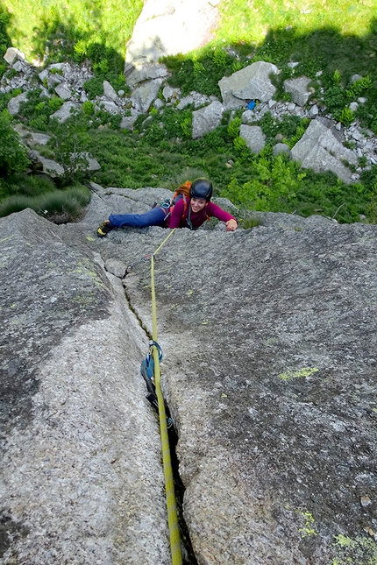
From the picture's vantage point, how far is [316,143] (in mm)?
22859

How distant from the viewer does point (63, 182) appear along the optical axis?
50.3 ft

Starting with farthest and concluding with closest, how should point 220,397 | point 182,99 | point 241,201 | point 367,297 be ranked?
point 182,99
point 241,201
point 367,297
point 220,397

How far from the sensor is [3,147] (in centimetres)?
1221

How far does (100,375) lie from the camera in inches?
107

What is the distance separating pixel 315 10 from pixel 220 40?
7086mm

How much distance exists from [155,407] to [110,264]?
145 inches

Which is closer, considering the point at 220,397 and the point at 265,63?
the point at 220,397

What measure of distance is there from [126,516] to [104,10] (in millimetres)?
39981

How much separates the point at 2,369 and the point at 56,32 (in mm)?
39641

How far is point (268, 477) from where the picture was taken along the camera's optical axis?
2076 millimetres

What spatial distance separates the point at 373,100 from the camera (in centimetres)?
2352

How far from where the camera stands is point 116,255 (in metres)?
6.71

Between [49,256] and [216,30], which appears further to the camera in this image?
[216,30]

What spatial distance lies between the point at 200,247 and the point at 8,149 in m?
9.70

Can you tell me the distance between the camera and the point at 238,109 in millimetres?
25578

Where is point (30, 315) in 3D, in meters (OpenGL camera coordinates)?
(-1.49, -0.31, -3.35)

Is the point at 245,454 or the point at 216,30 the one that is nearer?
the point at 245,454

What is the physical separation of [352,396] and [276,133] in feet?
80.6

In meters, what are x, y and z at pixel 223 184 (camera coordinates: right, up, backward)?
(2.06, 5.85, -21.25)

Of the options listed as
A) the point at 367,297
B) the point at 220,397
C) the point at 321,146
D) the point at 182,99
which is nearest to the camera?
the point at 220,397

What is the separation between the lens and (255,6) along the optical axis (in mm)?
27562

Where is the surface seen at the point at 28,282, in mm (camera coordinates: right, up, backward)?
(-1768, 0, -3939)
